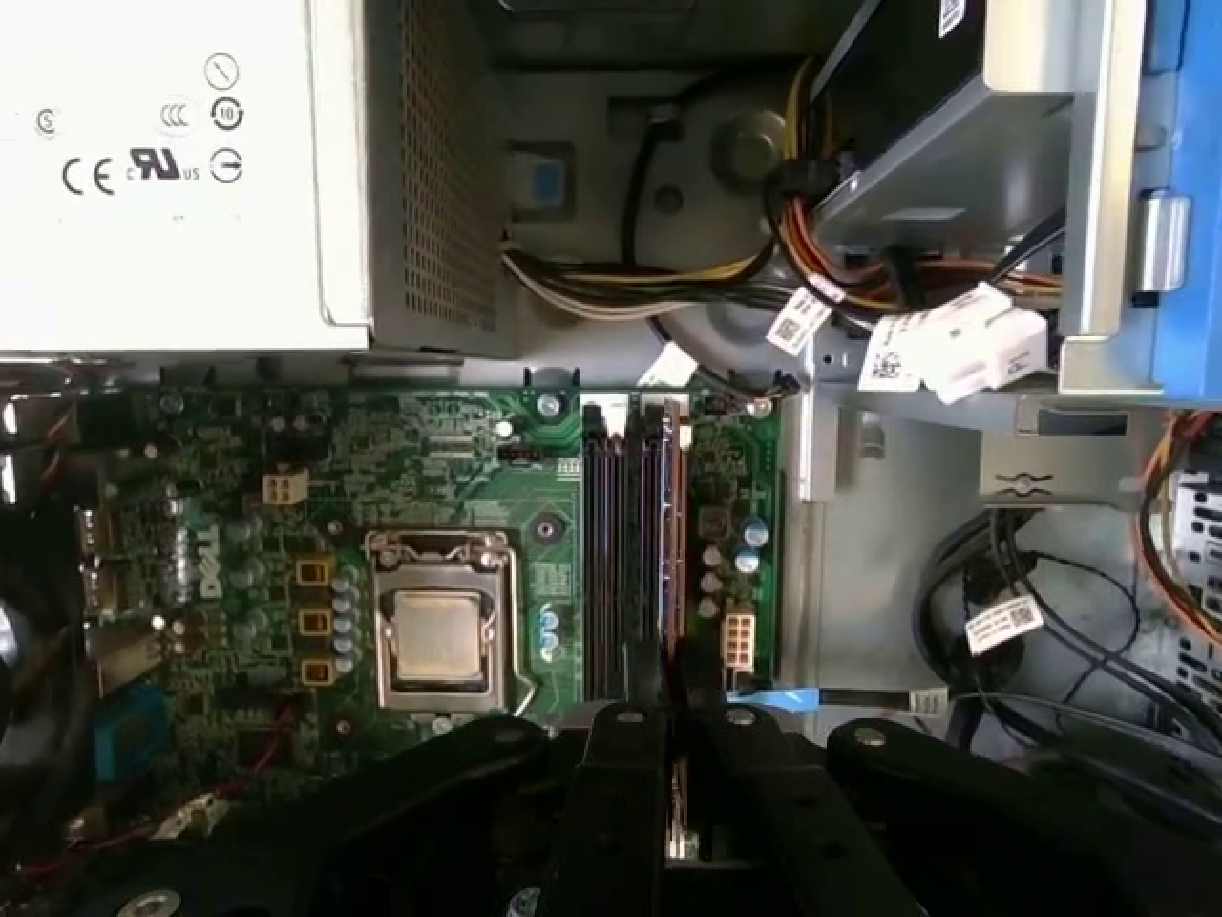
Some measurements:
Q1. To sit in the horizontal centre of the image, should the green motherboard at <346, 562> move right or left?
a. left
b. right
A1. b

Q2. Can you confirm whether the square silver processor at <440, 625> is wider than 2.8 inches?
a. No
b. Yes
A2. a

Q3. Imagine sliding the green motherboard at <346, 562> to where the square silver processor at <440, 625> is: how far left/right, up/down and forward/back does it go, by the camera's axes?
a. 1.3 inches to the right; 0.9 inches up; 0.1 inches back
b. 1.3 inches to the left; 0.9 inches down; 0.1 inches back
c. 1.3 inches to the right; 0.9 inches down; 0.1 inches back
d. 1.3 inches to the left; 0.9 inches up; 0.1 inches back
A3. c

